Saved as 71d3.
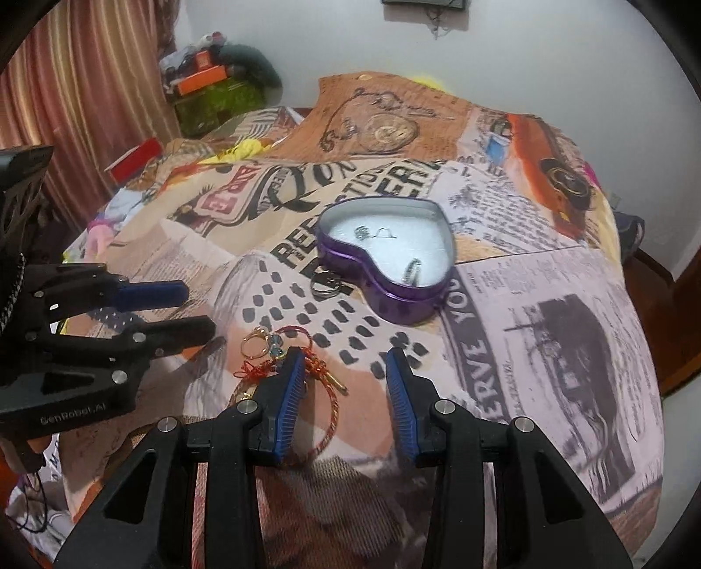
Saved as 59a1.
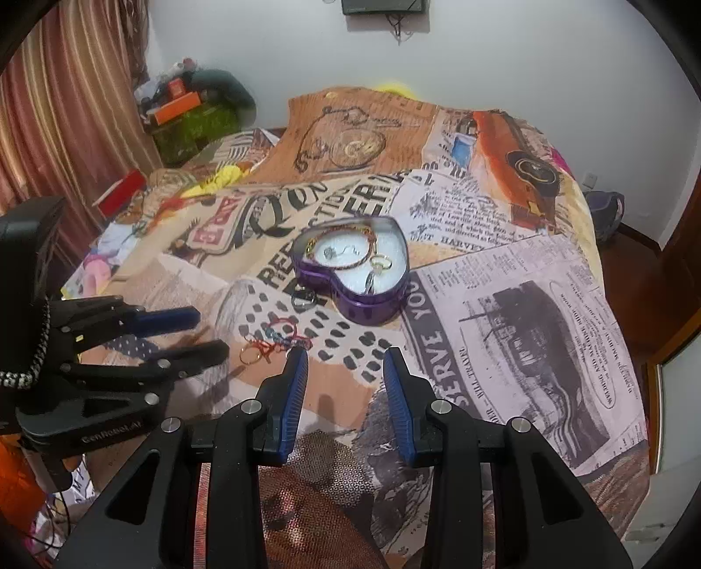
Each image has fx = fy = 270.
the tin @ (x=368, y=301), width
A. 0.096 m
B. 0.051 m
A
